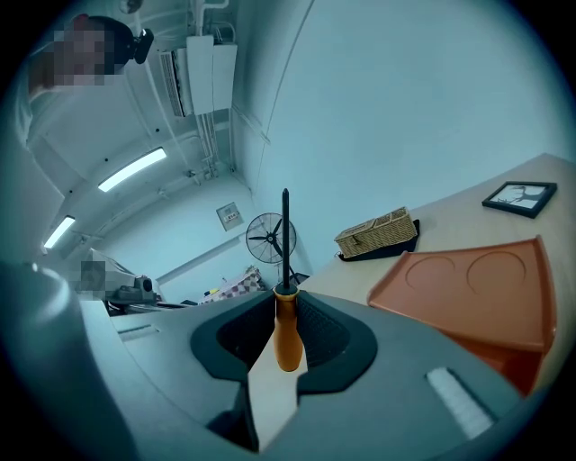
Prompt: Compared with the screwdriver @ x=286, y=335, is the spot at pixel x=182, y=254 farther from the camera? Answer yes or no.
Response: yes

Prompt: Which is at a greater distance from the camera, the spot at pixel x=348, y=248 or the spot at pixel x=221, y=167?
Response: spot at pixel x=221, y=167

Prompt: Give me the depth of the spot at pixel x=368, y=113. In m, please. Digits only.
Response: 0.54

Prompt: In this image, is the spot at pixel x=209, y=234 over 2 meters away from the camera? Answer yes or no.
Response: yes

Prompt: Estimate depth: the spot at pixel x=197, y=137. In m, please. Digits only.
Response: 1.85

Prompt: How far apart, point to point, are the spot at pixel x=182, y=254 and the screwdriver @ x=286, y=335, in m? Digits only.
Response: 3.33

Prompt: Where along the depth axis is the spot at pixel x=302, y=164, counting from the camera, in m? Digits only.
Response: 1.21

Prompt: Please estimate how far the spot at pixel x=221, y=167 lies from the spot at pixel x=302, y=164. In m, please. Digits only.
Response: 2.47

